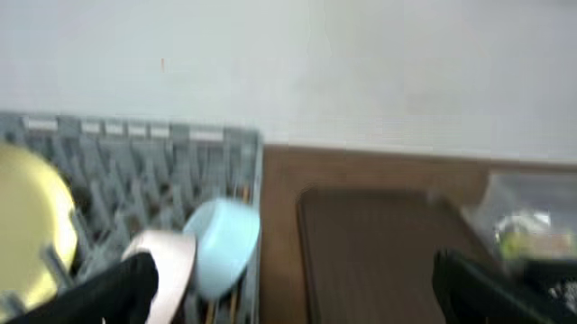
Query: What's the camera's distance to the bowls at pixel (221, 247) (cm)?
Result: 30.5 cm
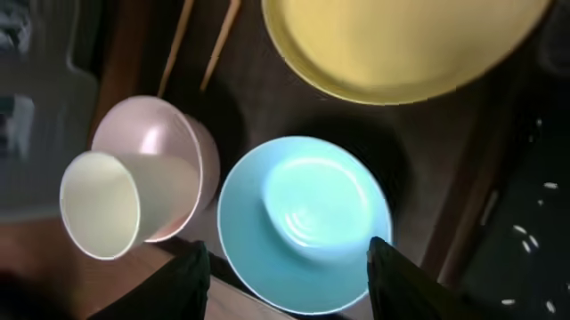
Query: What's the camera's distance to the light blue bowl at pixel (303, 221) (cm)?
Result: 23.6 cm
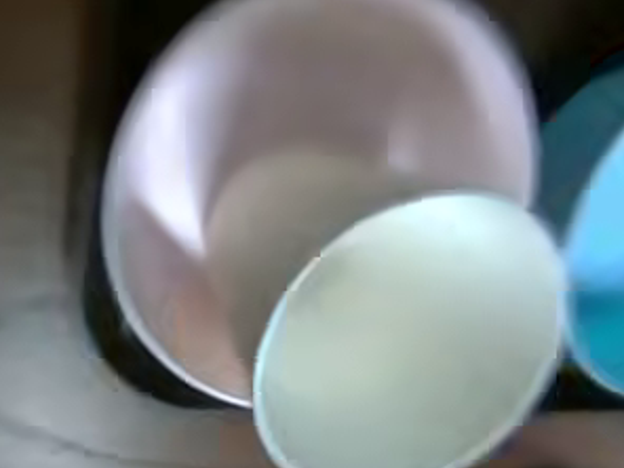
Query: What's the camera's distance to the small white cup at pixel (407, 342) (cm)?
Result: 14.9 cm
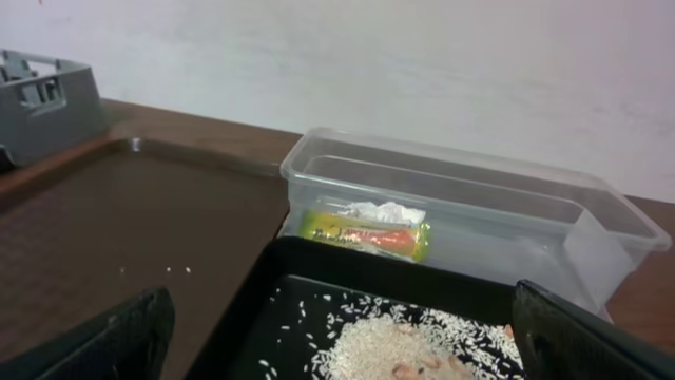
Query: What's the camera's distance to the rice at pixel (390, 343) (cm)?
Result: 27.1 cm
